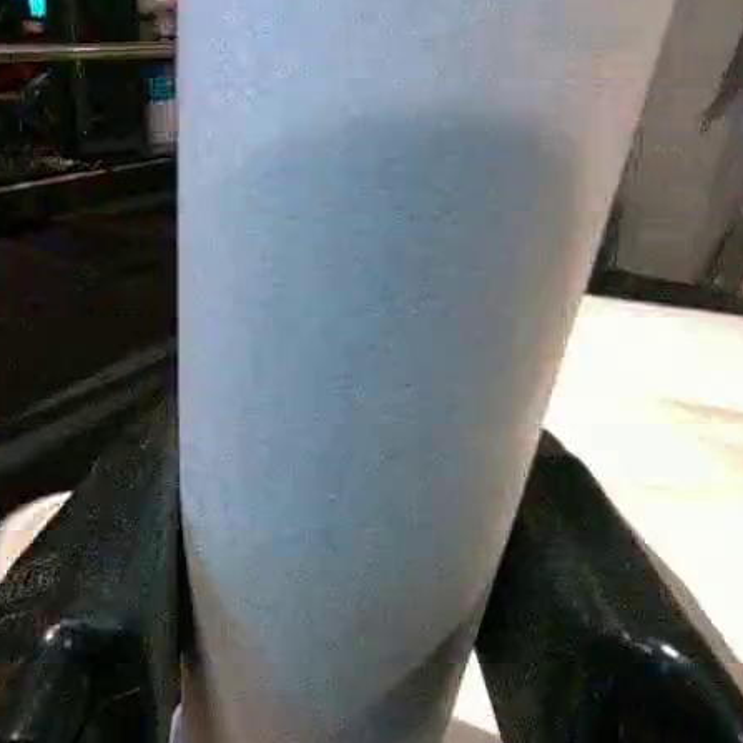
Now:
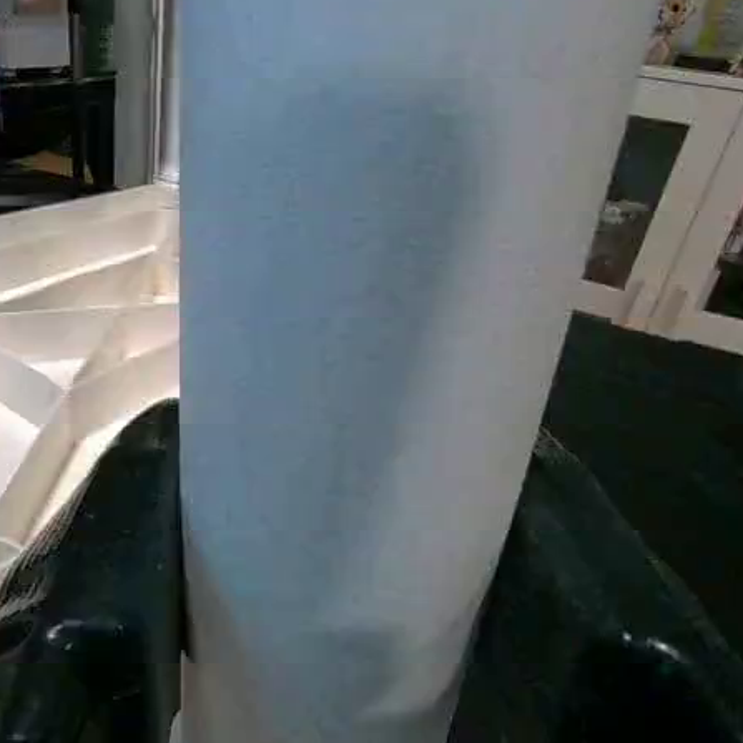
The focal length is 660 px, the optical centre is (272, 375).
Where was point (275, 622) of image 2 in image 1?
moved
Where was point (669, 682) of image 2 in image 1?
on the gripper
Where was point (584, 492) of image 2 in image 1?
on the gripper
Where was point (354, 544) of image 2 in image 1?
moved
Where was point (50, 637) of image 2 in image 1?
on the gripper
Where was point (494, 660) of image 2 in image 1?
on the gripper
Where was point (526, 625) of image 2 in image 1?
on the gripper
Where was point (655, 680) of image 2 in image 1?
on the gripper
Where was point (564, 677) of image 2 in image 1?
on the gripper
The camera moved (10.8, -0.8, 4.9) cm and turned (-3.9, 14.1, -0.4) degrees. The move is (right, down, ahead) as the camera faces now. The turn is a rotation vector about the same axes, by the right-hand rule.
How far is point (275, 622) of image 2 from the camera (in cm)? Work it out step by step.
Same point in image 1: it moved, so can't triangulate
Estimated depth ≈ 6.5 cm
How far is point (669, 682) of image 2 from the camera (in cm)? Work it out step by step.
Same point in image 1: it moves with the camera, so can't triangulate
Estimated depth ≈ 5.0 cm
